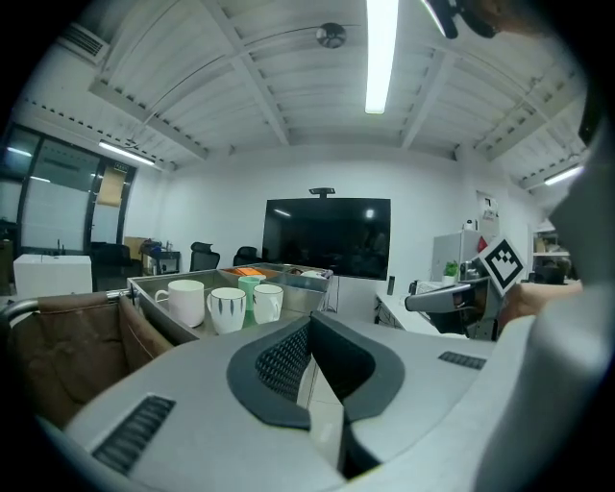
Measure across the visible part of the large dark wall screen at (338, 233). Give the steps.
Real size ≈ 121.3 cm
Edge pixels: (264, 222), (389, 241)
Size in pixels = √((389 − 264)² + (241 − 222)²) = 126 px
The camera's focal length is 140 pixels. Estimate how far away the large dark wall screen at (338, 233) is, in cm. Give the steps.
Distance = focal length × real size ÷ size in pixels = 140 × 121.3 ÷ 126 = 134.8 cm
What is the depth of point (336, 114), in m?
1.478
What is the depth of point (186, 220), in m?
2.280
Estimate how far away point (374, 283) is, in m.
1.592
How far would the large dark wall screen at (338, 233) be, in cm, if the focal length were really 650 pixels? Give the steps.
Distance = focal length × real size ÷ size in pixels = 650 × 121.3 ÷ 126 = 625.8 cm
